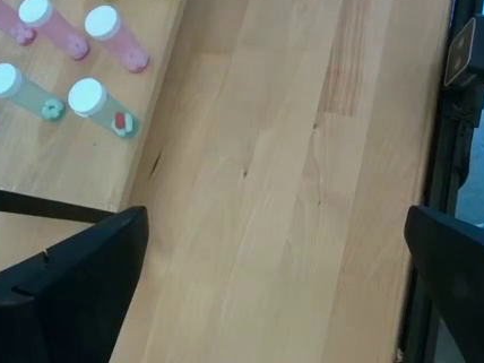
[request] Horizontally, relative to the white-capped green medicine bottle seen at [9, 85], is the white cap seen at [87, 93] left or right in the picture?
[reply] right
[request] If the robot picked up the white cap seen at [87, 93], which way would it have to carry it in the image to reach the pink bottle seen at [40, 16], down or up?
[reply] up
[request] To move the pink bottle seen at [40, 16] onto the spot where the white-capped green medicine bottle seen at [9, 85] is, which way and how far in camera left/right, up/down and forward/back? [centimeters]
[reply] left by 1.5, down by 5.8, back by 1.4
[request] Quick check: is the white cap seen at [87, 93] more than 6 centimetres wide?
[reply] No
